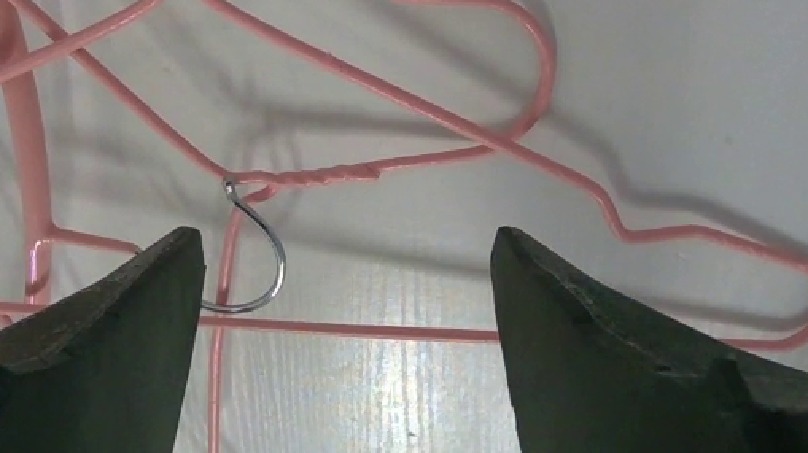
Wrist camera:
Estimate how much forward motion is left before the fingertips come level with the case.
Can't see any case.

Point to the metal hook.
280,255

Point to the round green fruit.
Not in view.

